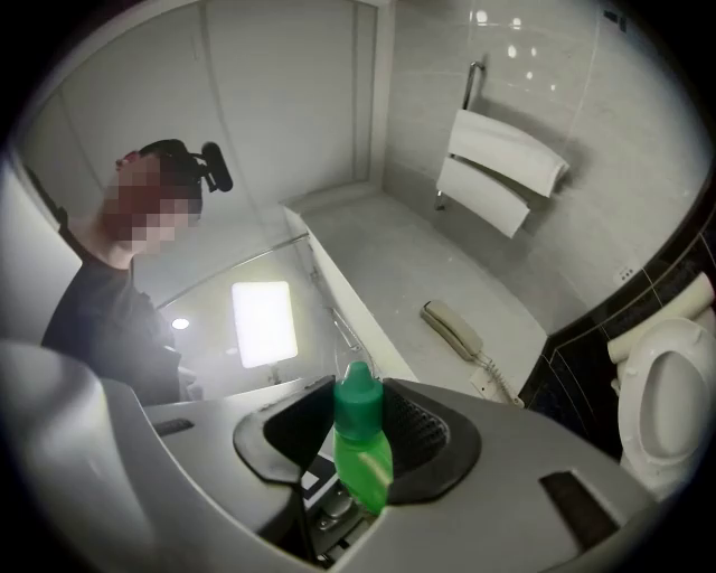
Relative to the camera, point 352,392 sits at a depth of 92 mm.
Of point 217,274 and point 345,191, the camera is closer to point 217,274.
Seen from the camera, point 317,167 lies at a depth of 788 mm.
Between point 501,213 and point 345,409, the more distant from the lens is point 501,213.
Measured in 3D, the distance from point 345,191 to point 317,167 is 226 mm.
Point 264,233 sits 907 mm from the camera.
A string stretched from point 345,409 to point 217,274 would measure 952 mm.
The distance of point 264,233 from point 352,392 is about 1067 mm.
